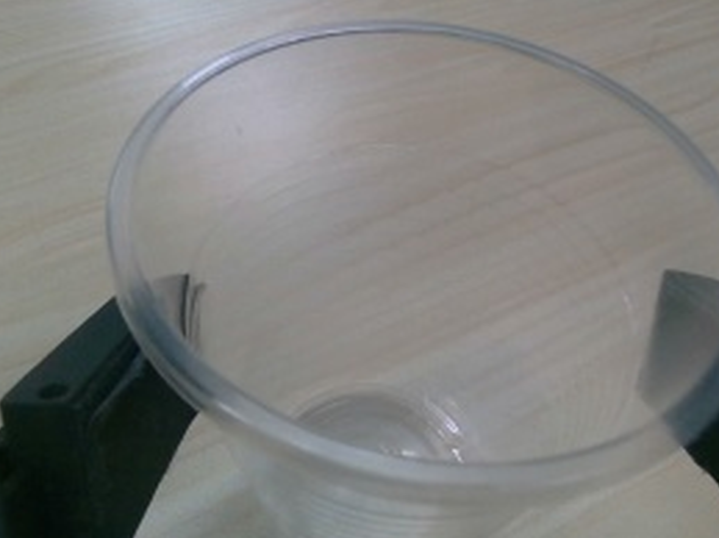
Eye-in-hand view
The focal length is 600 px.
The spot at pixel 553,517 appears at a camera distance of 14 cm.
The estimated depth of the spot at pixel 26,508 from the camera is 7 cm.
In the comparison between the spot at pixel 417,314 and the spot at pixel 140,101, the closer to the camera is the spot at pixel 417,314.
